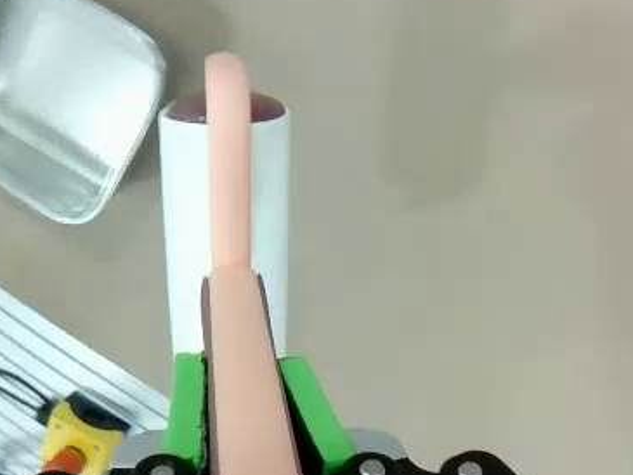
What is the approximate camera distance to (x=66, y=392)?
0.660 metres

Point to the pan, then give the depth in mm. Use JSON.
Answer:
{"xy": [26, 82], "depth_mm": 394}

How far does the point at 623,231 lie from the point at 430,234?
12.1 cm

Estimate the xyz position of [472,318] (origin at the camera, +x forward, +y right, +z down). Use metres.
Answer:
(0.389, 0.099, 0.051)

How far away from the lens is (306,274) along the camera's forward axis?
1.314ft

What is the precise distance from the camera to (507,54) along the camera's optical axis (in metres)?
0.338

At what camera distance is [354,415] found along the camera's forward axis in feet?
1.396

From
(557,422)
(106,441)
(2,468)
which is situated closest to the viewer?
(557,422)

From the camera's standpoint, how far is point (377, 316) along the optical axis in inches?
15.76

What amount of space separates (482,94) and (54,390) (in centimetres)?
56.6

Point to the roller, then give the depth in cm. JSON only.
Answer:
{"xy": [226, 198], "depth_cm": 17.0}

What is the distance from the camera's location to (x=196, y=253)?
19.0 centimetres

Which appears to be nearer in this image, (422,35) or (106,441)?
(422,35)

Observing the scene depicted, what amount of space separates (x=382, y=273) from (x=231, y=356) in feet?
0.846

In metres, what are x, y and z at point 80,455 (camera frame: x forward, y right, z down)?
(0.605, -0.245, 0.231)

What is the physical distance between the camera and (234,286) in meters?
0.164

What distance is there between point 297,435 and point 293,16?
282mm

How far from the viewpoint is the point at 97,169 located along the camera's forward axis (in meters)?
0.401

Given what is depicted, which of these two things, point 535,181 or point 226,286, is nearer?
point 226,286
